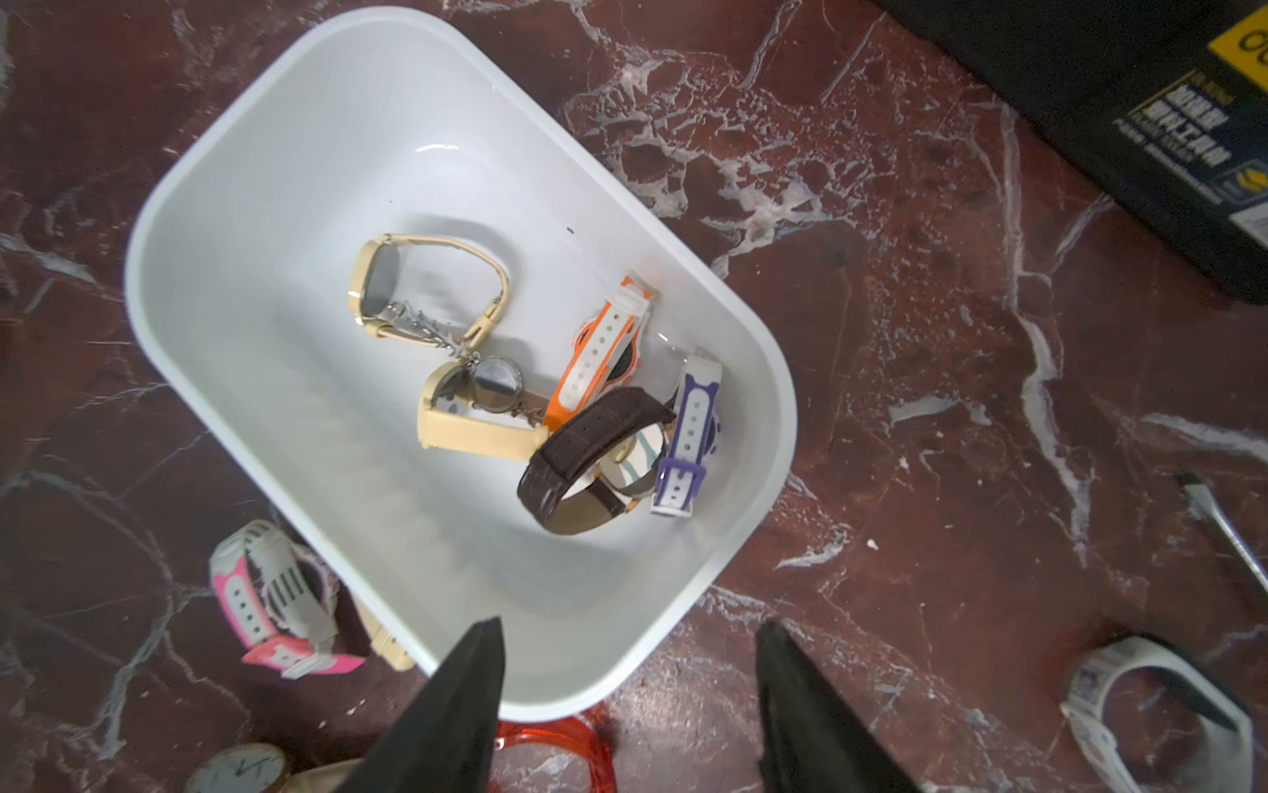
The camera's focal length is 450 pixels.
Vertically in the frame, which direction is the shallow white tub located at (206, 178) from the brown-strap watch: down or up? Up.
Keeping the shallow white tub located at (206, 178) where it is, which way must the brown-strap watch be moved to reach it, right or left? Left.
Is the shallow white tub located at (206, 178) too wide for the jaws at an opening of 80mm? Yes.
